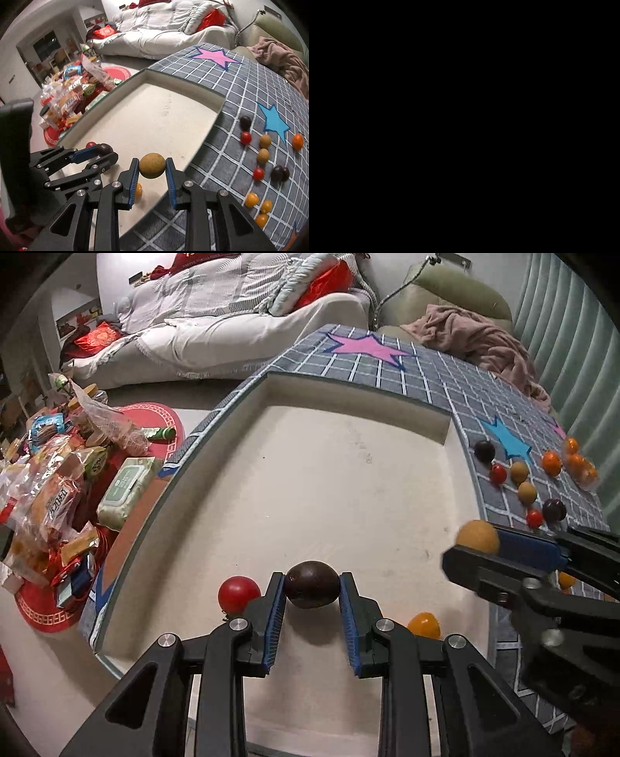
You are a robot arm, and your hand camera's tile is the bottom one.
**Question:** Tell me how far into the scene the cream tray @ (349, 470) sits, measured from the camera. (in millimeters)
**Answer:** 191

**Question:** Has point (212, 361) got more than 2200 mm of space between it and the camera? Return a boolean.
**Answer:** False

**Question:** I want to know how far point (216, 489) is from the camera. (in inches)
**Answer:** 6.8

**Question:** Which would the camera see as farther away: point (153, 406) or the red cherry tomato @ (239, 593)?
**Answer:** point (153, 406)

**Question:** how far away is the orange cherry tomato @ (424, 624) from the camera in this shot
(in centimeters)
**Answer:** 11.3

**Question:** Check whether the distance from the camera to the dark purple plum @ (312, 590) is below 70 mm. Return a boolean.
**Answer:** False

